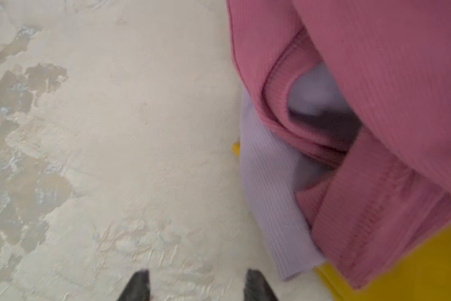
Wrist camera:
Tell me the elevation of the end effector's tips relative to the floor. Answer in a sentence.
The tips are 8 cm up.
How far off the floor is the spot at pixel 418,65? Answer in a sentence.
It's 9 cm up.
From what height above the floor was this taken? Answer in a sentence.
The camera is at 18 cm.
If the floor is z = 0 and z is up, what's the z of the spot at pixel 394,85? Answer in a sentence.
It's 9 cm up.
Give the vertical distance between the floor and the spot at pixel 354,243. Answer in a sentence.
It's 5 cm up.
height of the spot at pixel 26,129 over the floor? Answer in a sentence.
Its height is 0 cm.
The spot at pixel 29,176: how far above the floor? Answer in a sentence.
Its height is 0 cm.
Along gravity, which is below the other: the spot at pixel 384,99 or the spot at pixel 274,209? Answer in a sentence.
It's the spot at pixel 274,209.
